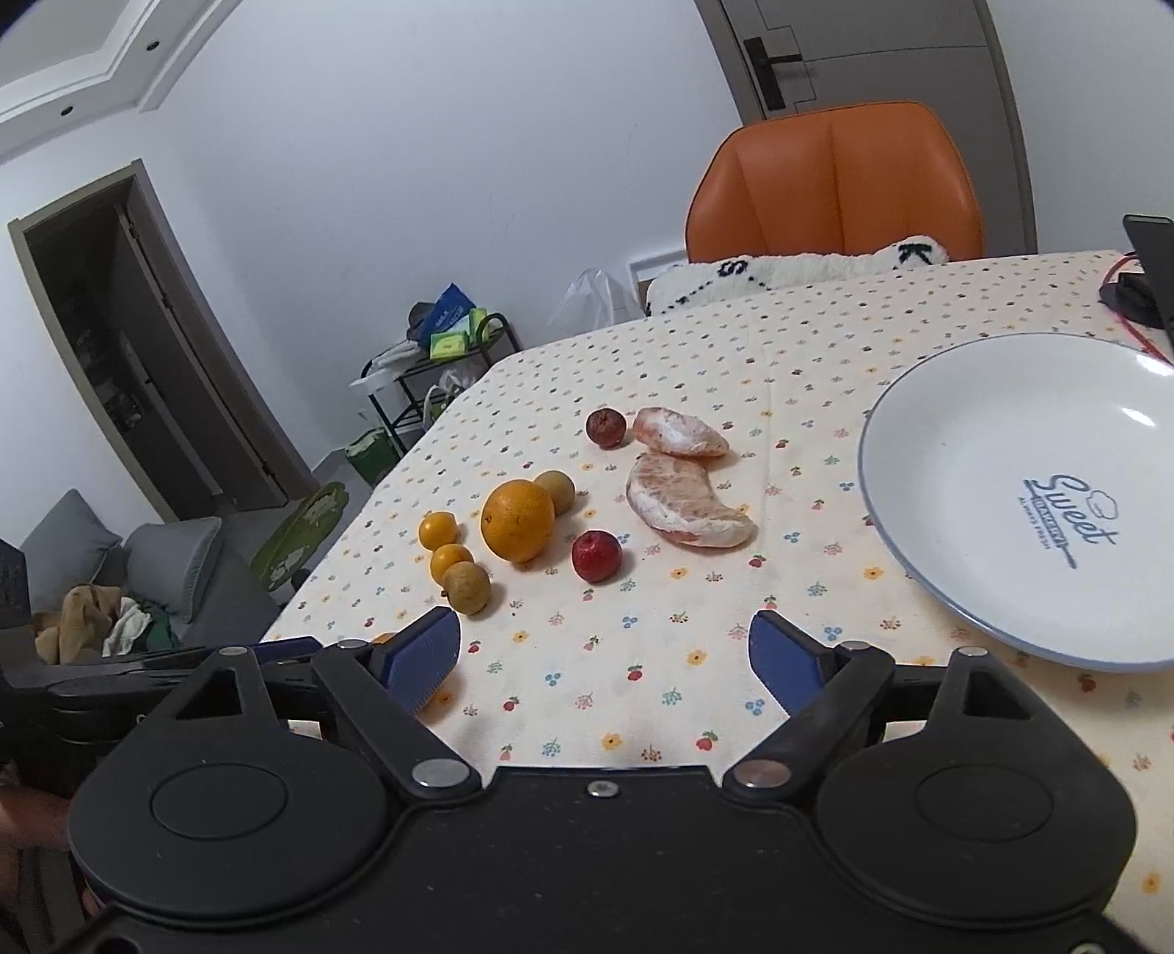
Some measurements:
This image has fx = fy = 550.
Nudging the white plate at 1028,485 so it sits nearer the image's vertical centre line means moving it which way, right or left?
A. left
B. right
A. left
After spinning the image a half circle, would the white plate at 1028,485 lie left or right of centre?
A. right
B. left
B. left
